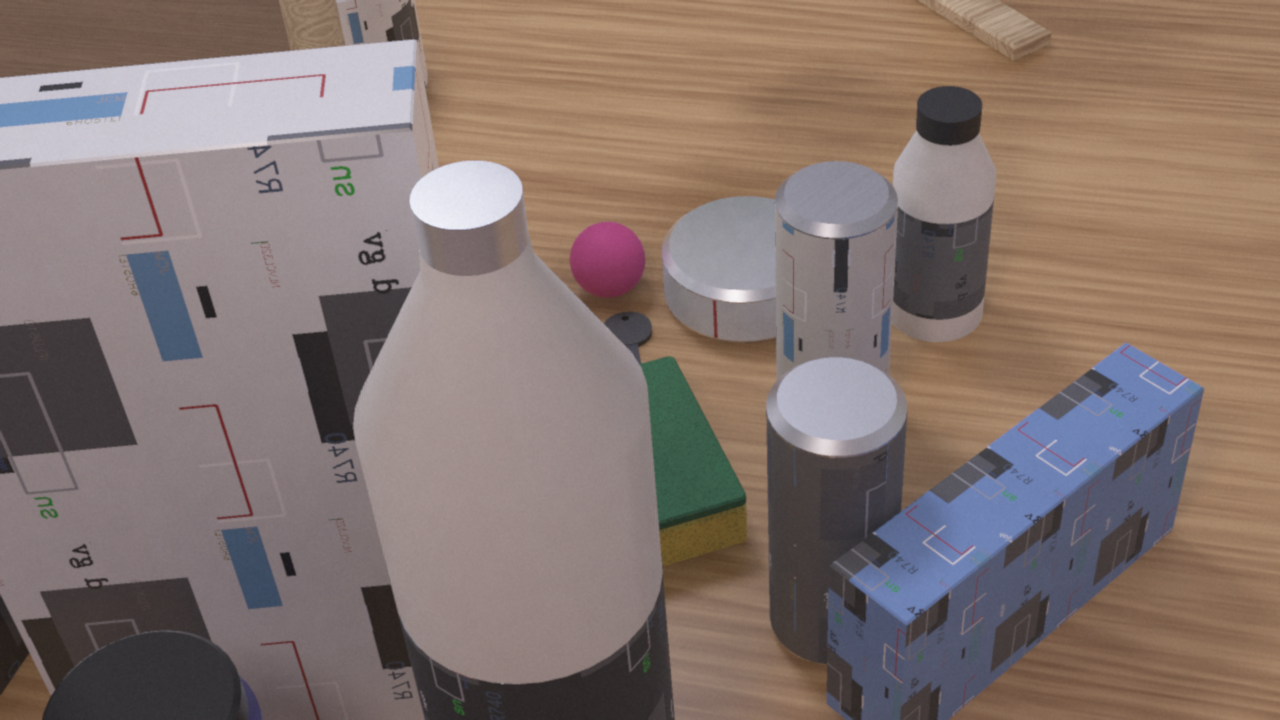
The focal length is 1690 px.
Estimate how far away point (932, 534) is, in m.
0.644
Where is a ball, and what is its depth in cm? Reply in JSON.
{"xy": [607, 259], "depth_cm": 86.7}
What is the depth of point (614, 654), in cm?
53.0
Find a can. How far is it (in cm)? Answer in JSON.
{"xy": [724, 269], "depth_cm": 85.2}
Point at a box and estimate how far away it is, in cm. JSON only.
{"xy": [1009, 543], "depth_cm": 63.9}
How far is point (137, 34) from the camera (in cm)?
251.1
